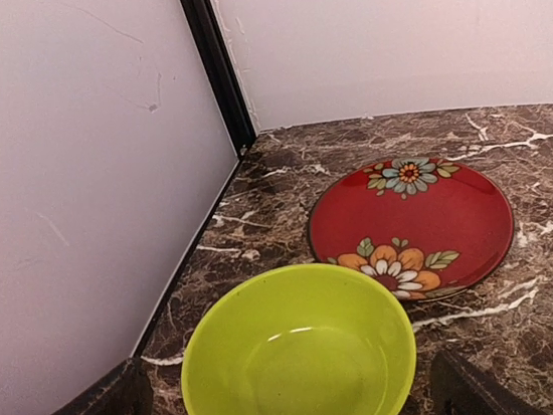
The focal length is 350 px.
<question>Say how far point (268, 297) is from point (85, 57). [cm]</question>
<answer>approx 25.9 cm</answer>
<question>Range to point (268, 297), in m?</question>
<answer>Somewhere near 0.194 m.</answer>
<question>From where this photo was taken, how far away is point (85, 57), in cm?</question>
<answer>Around 25.9 cm.</answer>
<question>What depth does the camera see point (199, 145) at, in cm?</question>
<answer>The camera is 43.9 cm from point (199, 145).</answer>
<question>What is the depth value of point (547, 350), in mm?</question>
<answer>I'd say 146 mm.</answer>
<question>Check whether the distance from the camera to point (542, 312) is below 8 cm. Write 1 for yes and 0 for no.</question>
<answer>0</answer>
